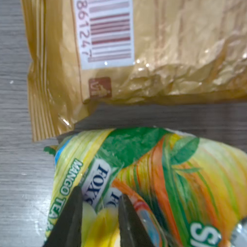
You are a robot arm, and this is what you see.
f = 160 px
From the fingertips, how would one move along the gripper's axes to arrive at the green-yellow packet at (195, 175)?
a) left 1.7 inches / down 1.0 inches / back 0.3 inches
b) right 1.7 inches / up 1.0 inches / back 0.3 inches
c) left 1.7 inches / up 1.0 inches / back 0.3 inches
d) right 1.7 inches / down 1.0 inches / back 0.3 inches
b
